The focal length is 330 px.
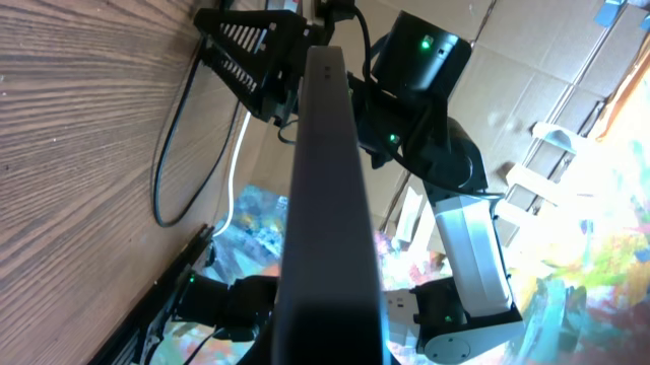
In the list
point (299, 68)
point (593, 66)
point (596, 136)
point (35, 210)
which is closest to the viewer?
point (35, 210)

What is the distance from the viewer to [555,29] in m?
0.858

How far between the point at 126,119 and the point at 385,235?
92.7cm

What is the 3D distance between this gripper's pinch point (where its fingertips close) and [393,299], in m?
0.384

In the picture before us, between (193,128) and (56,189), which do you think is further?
(193,128)

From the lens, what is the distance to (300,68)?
0.263m

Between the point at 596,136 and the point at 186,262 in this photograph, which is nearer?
the point at 186,262

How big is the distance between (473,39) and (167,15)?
2.814ft

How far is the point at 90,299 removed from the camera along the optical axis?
0.277 meters

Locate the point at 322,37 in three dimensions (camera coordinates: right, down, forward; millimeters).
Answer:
(-3, -119, 268)

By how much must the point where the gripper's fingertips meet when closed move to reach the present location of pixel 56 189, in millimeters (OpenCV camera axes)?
(-155, -30, 93)

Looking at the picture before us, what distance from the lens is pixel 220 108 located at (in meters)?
0.443

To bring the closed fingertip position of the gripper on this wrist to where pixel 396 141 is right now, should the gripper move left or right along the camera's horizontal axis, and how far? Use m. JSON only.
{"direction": "right", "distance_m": 0.065}

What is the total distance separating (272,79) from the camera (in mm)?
266

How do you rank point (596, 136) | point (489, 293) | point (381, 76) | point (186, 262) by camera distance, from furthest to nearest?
point (596, 136) → point (186, 262) → point (489, 293) → point (381, 76)

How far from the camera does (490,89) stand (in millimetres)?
918

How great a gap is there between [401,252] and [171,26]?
38.92 inches

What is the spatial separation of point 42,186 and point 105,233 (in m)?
0.094

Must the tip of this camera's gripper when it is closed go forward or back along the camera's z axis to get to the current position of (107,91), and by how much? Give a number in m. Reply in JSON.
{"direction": "forward", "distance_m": 0.107}

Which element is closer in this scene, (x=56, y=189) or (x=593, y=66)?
(x=56, y=189)

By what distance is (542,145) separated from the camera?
96.2cm

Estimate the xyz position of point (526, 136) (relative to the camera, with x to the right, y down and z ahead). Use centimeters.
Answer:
(58.5, -13.6, 95.5)

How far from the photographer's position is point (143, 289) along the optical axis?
40.1 centimetres

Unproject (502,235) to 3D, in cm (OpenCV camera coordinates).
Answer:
(57.3, 17.2, 106.8)

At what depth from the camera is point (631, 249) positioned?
106.6 cm

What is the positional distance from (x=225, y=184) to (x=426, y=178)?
0.451 m

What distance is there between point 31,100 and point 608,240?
4.630 ft
